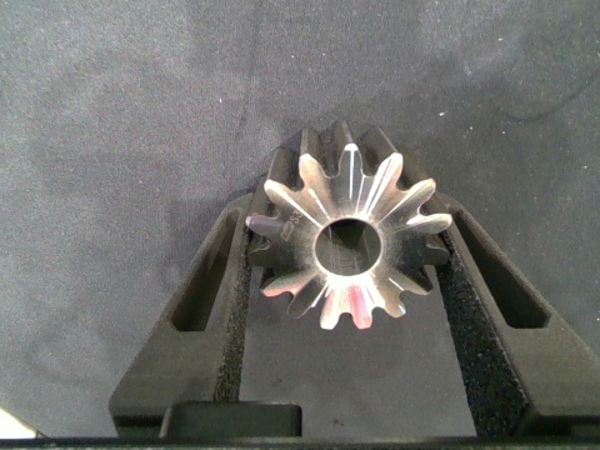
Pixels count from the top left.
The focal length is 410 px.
- farther of the spot at pixel (x=55, y=253) and the spot at pixel (x=499, y=98): The spot at pixel (x=55, y=253)
- the spot at pixel (x=300, y=264) vs the spot at pixel (x=479, y=214) farther: The spot at pixel (x=479, y=214)
- the spot at pixel (x=314, y=144) depth value: 10.2 cm
- the spot at pixel (x=398, y=405) depth estimate: 16.3 cm
- the spot at pixel (x=205, y=68) z distance from camera: 10.8 cm
- 3D dist the spot at pixel (x=479, y=214) to the spot at pixel (x=55, y=253): 14.0 cm
